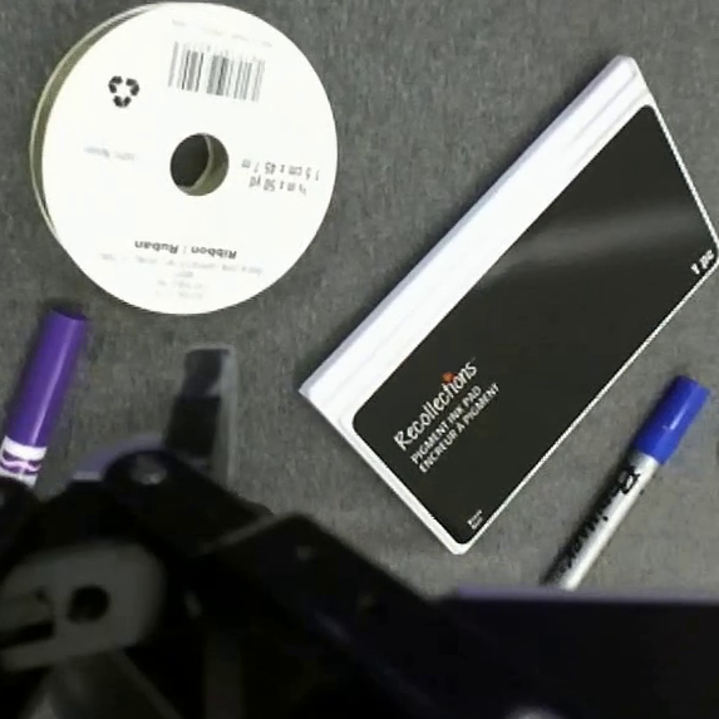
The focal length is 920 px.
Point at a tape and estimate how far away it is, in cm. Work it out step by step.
Pixel: (191, 234)
Edges: (183, 3), (183, 314)
Apparent span = 314 − 3 = 311 px
True span ≈ 10.1 cm
Depth = focal length × true span ÷ apparent span = 920 × 10.1 ÷ 311 = 29.9 cm
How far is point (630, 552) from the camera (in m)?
0.505
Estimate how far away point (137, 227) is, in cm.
29.7
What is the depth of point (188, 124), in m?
0.295
